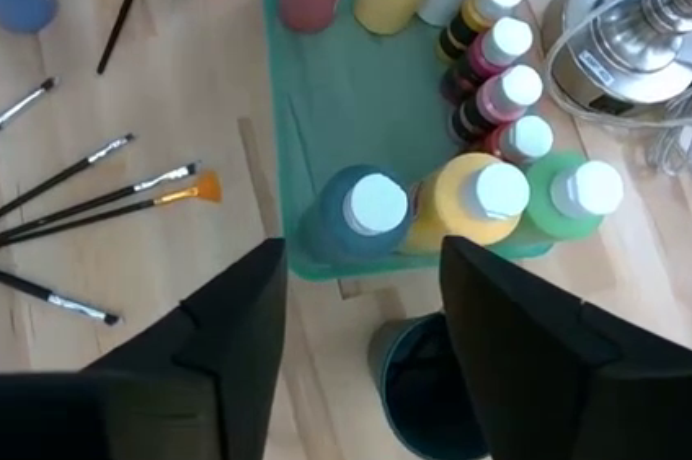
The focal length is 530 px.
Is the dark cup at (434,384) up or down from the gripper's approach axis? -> down
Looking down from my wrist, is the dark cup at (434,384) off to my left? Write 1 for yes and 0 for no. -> 0
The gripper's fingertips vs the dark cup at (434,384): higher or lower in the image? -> higher
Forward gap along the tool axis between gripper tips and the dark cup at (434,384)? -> 19.7 centimeters
